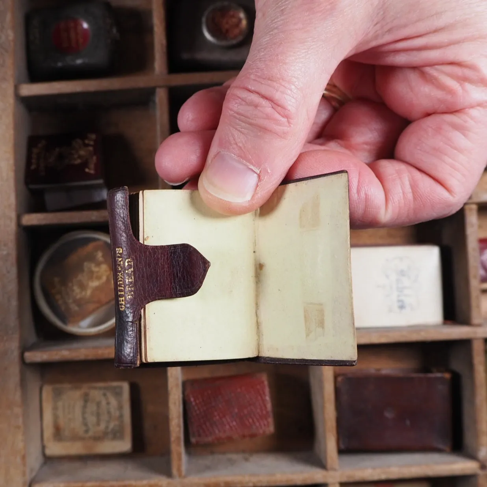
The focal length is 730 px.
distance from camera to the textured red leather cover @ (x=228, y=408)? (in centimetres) 27.8
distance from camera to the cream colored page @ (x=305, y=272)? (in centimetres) 20.2
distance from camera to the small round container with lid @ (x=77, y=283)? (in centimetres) 27.9
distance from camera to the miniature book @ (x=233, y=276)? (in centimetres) 20.9
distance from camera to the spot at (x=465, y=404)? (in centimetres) 27.7
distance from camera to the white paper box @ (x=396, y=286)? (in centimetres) 27.7
